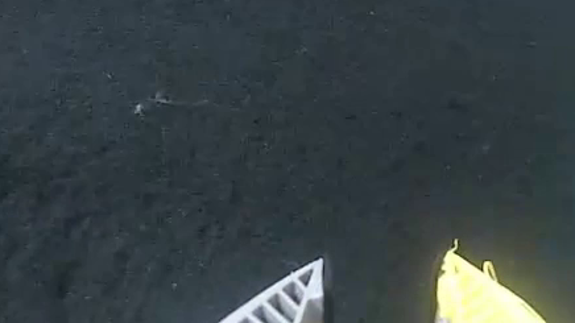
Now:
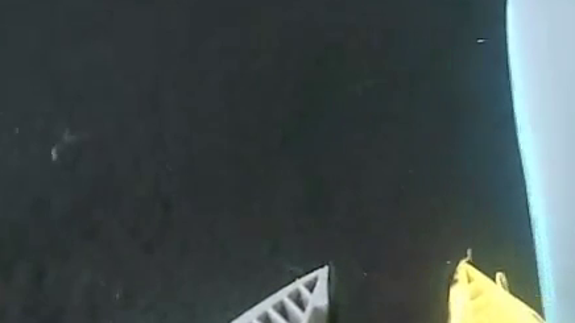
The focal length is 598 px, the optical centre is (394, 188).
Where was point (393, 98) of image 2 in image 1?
[503, 175]
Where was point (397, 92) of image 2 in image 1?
[509, 171]
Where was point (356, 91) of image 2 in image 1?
[465, 155]
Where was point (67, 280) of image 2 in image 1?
[96, 236]
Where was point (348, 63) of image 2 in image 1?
[464, 127]
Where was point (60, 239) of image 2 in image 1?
[106, 192]
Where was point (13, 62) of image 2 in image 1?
[130, 15]
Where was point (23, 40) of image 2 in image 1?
out of view
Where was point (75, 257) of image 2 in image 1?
[114, 216]
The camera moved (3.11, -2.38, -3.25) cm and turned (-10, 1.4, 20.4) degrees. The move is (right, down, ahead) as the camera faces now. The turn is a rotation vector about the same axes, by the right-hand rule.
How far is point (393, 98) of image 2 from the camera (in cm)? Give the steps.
In image 1: (503, 175)
Lens distortion: small
Corrected for the turn = (503, 175) rotated by (10, -1.4, -20.4) degrees = (460, 36)
Parallax in x = 460 - 393 = 67 px
Pixels from centre = 460 - 394 = 66 px
Depth = (focal length * move right - pixels from centre * move ahead) / parallax = (598 * 3.11 - 66 * (-3.25)) / 67 = (1859.78 - (-214.5)) / 67 = 2074.28 / 67 = 31.0 cm
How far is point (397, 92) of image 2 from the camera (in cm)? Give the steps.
In image 1: (509, 171)
Lens distortion: small
Corrected for the turn = (509, 171) rotated by (10, -1.4, -20.4) degrees = (465, 30)
Parallax in x = 465 - 397 = 68 px
Pixels from centre = 465 - 394 = 71 px
Depth = (focal length * move right - pixels from centre * move ahead) / parallax = (598 * 3.11 - 71 * (-3.25)) / 68 = (1859.78 - (-230.75)) / 68 = 2090.53 / 68 = 30.7 cm
